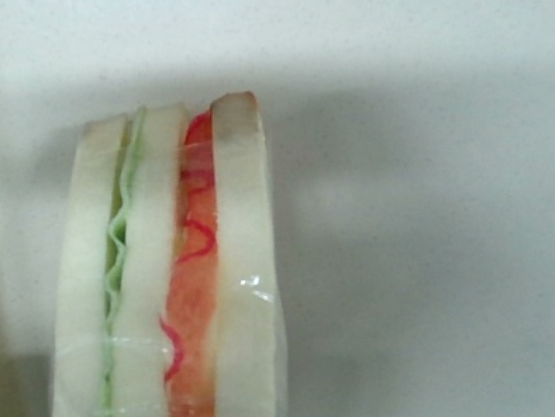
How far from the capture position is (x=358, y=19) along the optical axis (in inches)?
6.27

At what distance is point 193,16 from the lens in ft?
0.498

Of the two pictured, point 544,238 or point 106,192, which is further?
point 544,238

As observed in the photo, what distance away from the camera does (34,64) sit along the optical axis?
0.488 ft

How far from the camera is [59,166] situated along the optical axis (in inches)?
6.20

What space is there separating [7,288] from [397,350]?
13.3 centimetres

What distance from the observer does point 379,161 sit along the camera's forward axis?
172 mm

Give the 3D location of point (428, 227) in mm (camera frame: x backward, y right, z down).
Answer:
(-180, 48, 6)

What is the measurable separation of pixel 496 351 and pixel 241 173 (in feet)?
0.411

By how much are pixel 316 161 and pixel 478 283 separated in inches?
2.81

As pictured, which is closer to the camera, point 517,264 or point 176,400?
point 176,400

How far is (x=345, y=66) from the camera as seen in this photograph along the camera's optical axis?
0.162 meters

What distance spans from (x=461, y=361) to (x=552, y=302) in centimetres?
3.7

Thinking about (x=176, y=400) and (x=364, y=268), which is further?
(x=364, y=268)

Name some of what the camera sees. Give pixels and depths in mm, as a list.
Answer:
- sandwich (169, 357): 105 mm
- cream tray (448, 75): 168 mm

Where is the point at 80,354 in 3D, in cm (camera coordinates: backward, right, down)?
(-10.9, -4.1, 3.1)

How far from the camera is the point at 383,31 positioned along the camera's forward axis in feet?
0.529

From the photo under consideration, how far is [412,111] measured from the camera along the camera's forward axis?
0.554ft
